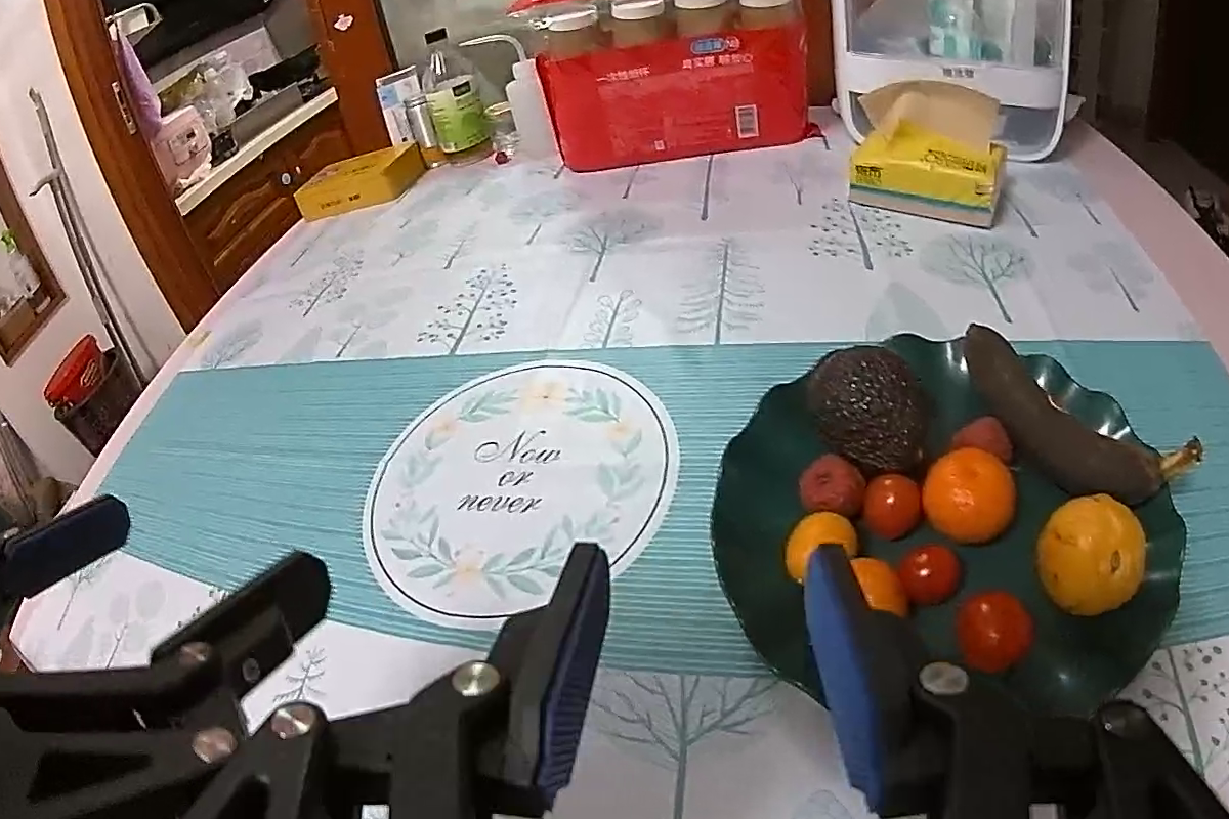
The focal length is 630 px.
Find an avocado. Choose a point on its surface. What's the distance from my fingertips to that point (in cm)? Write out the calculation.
Where the fingertips would meet: at (712, 568), depth: about 12.9 cm
Avocado: at (865, 396), depth: about 29.3 cm
Ahead = object depth - fingertip depth = 29.3 - 12.9 = 16.4 cm
Right of the fingertips: about 7.5 cm
Down from the fingertips: about -3.6 cm
Straight-line distance = sqrt(ahead^2 + right^2 + down^2) = sqrt(16.4^2 + 7.5^2 + (-3.6)^2) = 18.4 cm
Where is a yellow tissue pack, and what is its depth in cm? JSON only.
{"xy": [928, 161], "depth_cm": 49.0}
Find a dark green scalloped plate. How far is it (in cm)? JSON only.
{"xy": [1082, 659], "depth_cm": 21.9}
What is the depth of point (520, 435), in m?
0.384
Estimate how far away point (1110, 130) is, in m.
2.422
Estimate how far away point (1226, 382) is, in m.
0.333
